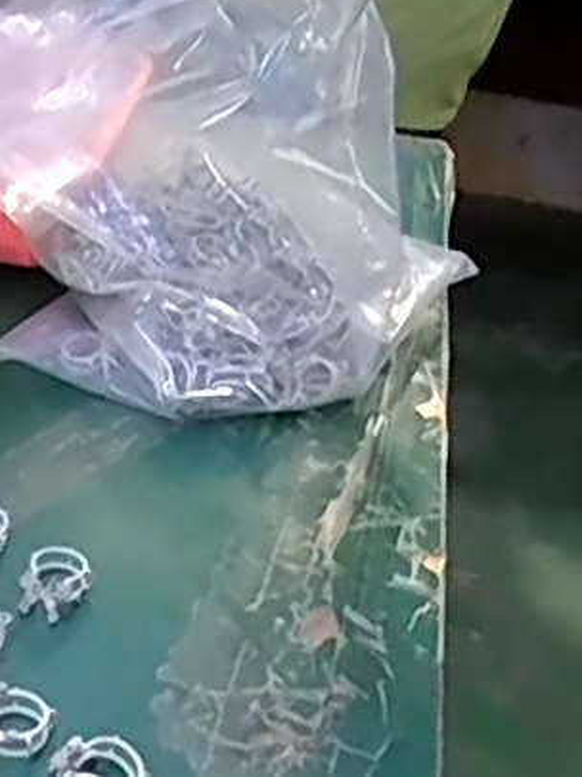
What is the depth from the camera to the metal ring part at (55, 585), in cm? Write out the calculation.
Opposite edges: (53, 545), (53, 624)
Actual size across the view ≈ 3.2 cm
Apparent size = 624 - 545 = 79 px
Focal length ≈ 1080 px
Depth = focal length * actual size / apparent size = 1080 * 3.2 / 79 = 43.7 cm
